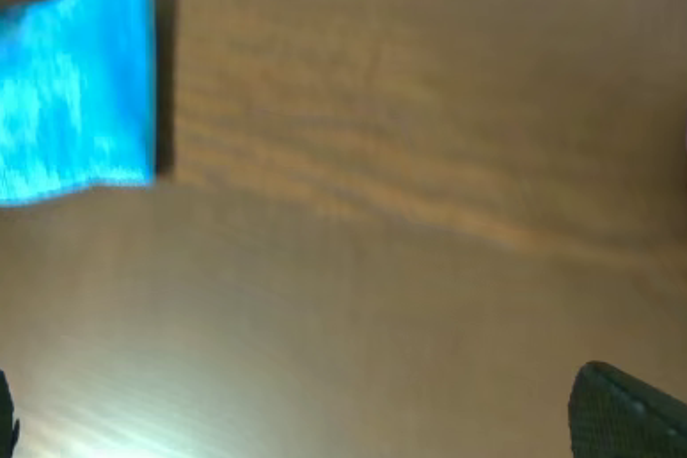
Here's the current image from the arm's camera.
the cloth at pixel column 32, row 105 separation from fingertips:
31.2cm
